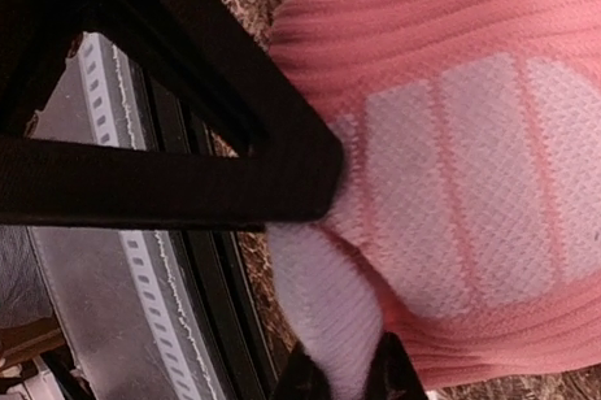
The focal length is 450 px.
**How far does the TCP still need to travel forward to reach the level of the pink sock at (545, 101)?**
About 1.8cm.

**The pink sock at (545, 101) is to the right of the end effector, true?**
Yes.

